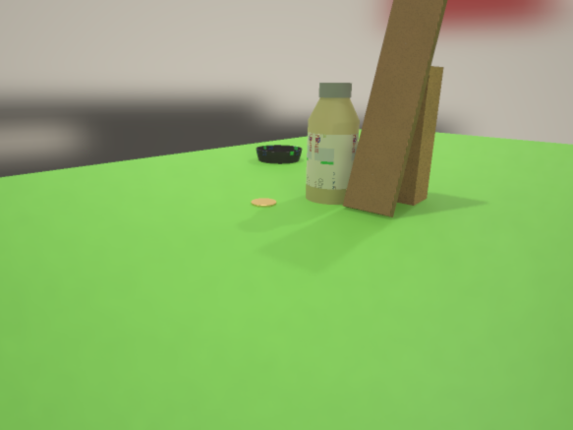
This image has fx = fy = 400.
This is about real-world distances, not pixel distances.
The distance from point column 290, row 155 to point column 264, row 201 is 19.9 cm.
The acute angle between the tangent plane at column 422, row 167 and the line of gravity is 1°.
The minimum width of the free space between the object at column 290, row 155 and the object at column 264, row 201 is 18.2 cm.
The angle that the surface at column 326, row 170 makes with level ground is 90°.
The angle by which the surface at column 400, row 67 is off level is 69°.
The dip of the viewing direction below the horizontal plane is 18°.
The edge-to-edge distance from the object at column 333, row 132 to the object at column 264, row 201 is 3.3 cm.
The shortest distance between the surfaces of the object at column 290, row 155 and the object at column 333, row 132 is 15.1 cm.
